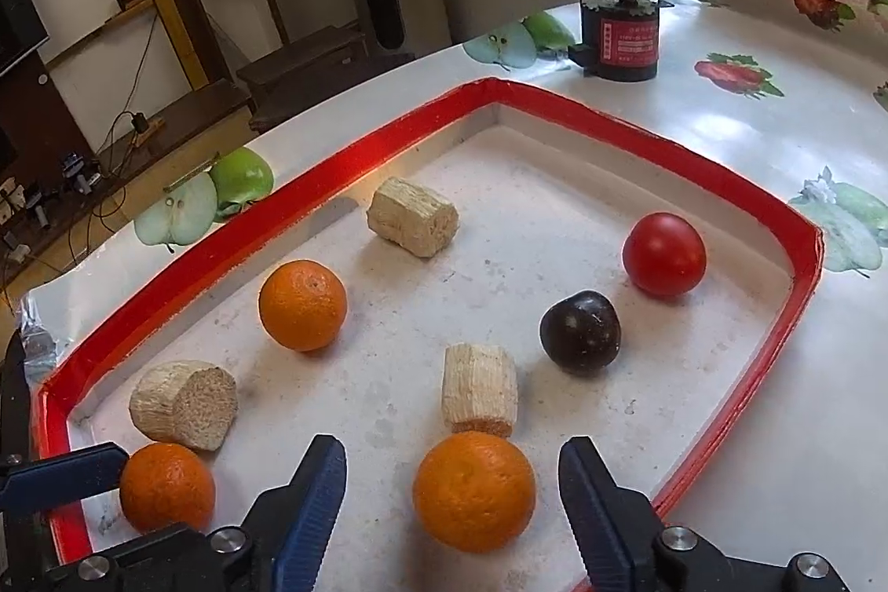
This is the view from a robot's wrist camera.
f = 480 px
A hand sweeping in sideways from the left side of the frame would come level with which one first, the red tomato seen at x=665, y=253 or the small tan block seen at x=407, y=214? Answer: The small tan block.
For a person standing opposite the camera and facing it, which side of the small tan block seen at x=407, y=214 is the red tomato seen at x=665, y=253 on from their point of view, right or left? Answer: Left.
